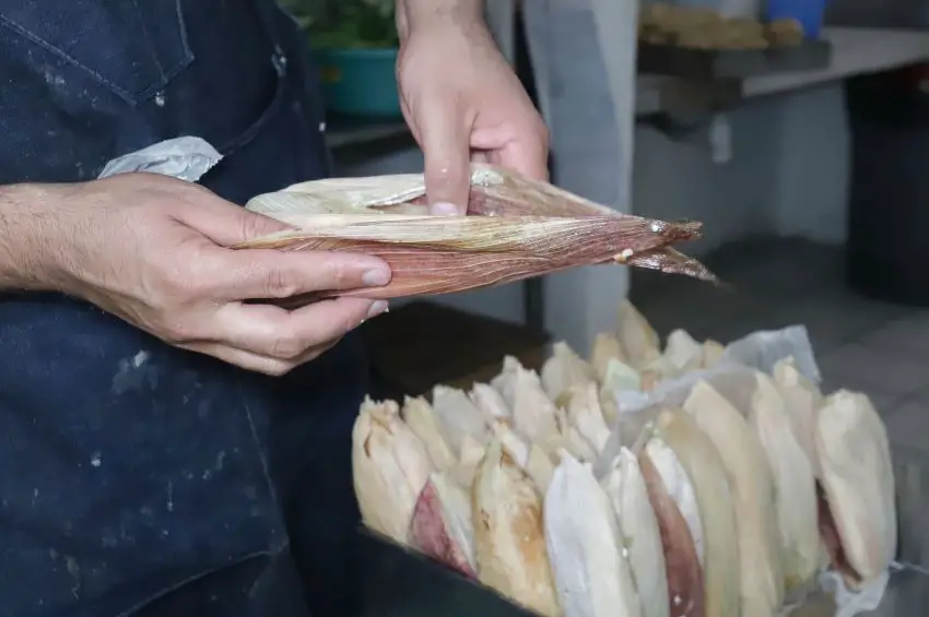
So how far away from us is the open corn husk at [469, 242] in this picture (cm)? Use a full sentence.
The camera is separated from the open corn husk at [469, 242] by 63.4 centimetres.
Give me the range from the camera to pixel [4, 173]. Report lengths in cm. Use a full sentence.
The estimated depth of pixel [4, 173] from the camera is 71.8 centimetres.
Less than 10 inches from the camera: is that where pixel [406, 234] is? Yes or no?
No
